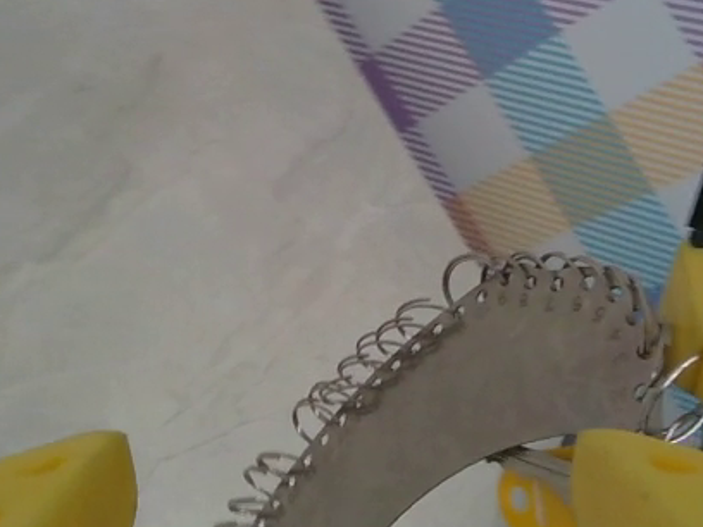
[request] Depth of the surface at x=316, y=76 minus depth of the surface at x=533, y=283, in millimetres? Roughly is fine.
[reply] 419
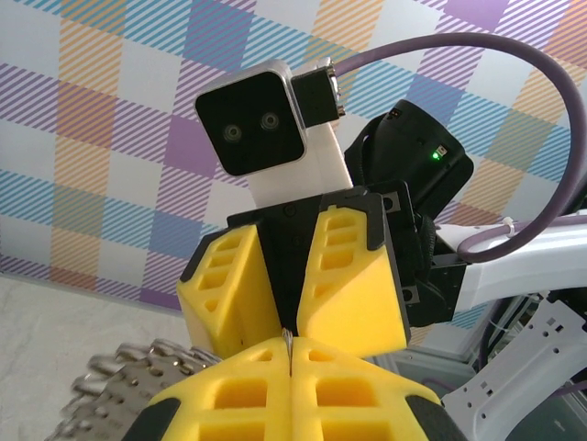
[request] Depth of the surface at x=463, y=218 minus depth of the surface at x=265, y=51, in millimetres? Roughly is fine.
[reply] 133
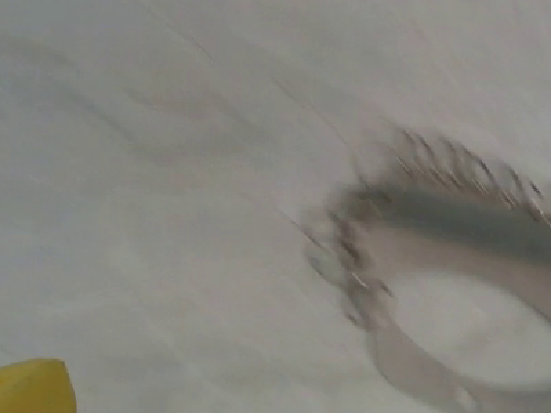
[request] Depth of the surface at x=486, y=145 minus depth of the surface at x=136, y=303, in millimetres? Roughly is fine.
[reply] 64
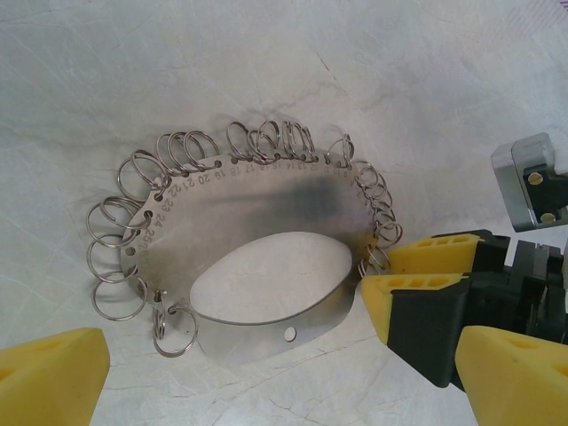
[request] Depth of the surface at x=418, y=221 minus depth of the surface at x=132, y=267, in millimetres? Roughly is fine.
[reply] 117
